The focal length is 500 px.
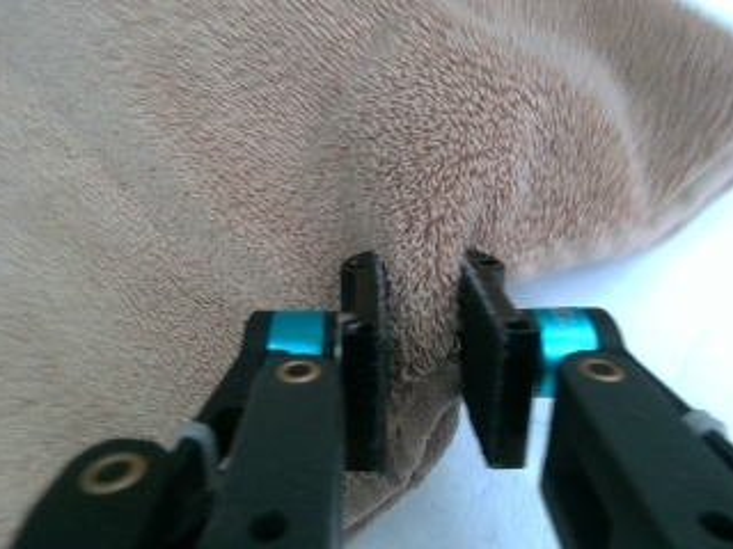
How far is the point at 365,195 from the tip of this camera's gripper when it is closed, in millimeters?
30

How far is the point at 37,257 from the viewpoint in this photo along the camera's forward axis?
0.132m

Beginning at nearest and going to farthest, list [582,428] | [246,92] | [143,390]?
1. [582,428]
2. [143,390]
3. [246,92]

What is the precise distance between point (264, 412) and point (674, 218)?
0.110 m

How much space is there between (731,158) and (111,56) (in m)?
0.192

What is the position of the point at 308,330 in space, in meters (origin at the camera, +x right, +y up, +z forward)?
(-0.010, -0.009, 0.083)

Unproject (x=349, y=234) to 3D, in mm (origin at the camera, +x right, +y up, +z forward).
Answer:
(-4, 10, 125)

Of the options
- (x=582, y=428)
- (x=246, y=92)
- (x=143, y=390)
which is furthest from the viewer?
(x=246, y=92)

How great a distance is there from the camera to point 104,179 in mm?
152

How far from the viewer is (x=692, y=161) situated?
127 mm

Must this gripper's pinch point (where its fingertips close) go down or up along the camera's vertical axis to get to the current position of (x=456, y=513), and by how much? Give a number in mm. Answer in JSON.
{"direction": "down", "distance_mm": 49}

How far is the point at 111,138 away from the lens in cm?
16.2

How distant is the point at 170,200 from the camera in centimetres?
14.5

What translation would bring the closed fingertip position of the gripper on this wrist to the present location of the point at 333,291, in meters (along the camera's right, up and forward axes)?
(-0.017, 0.002, 0.006)

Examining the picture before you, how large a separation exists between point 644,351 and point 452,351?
63 millimetres

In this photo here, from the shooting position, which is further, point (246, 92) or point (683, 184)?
point (246, 92)

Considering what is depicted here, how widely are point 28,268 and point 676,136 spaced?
17.5 centimetres

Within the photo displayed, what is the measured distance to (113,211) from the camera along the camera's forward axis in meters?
0.142

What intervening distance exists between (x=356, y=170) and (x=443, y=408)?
6.5cm

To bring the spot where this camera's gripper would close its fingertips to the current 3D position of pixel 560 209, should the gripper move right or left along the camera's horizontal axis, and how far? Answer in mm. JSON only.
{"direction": "right", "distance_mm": 39}

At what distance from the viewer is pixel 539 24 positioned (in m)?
0.161

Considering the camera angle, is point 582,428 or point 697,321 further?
point 697,321

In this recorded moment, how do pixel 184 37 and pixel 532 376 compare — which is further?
pixel 184 37

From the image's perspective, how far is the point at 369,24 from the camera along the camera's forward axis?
0.155 meters

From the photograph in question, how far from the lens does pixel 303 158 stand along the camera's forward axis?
0.479ft

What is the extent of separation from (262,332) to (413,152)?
0.061m

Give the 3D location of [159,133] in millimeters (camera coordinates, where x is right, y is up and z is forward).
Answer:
(-67, 46, 160)
